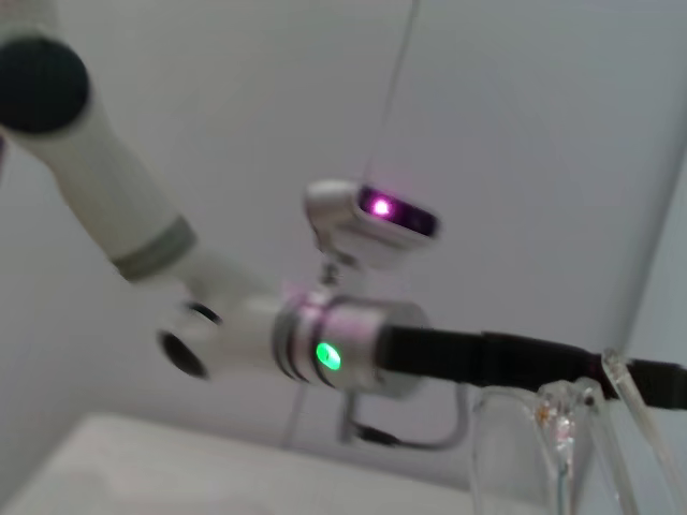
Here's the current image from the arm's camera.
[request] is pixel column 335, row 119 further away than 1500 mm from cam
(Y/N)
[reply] N
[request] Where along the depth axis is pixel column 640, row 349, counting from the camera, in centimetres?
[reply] 78.1 cm
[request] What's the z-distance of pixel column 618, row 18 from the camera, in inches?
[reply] 29.4 in
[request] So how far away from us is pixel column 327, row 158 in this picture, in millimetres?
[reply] 720 mm
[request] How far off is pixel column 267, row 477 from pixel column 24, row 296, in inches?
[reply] 12.7 in
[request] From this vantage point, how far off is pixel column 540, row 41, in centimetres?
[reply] 73.7 cm
